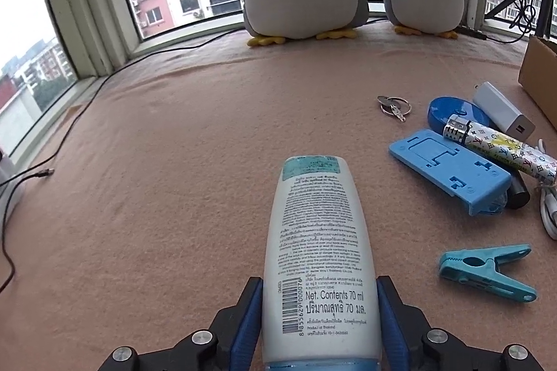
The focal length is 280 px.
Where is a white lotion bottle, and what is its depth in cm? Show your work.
Position in the image: (317, 250)
Endpoints: (262, 300), (377, 296)
Span in the image = √((377 − 262)² + (300 − 296)²) = 115 px
Real span ≈ 4.4 cm
Depth = focal length × real span / span in the image = 280 × 4.4 / 115 = 10.7 cm
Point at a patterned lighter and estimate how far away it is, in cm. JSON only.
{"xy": [499, 145], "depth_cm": 14.1}
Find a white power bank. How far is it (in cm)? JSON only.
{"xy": [506, 114], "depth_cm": 16.2}
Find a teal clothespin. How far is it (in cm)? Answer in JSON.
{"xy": [485, 273], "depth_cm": 10.9}
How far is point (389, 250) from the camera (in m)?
0.135
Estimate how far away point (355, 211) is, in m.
0.125
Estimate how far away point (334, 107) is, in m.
0.213
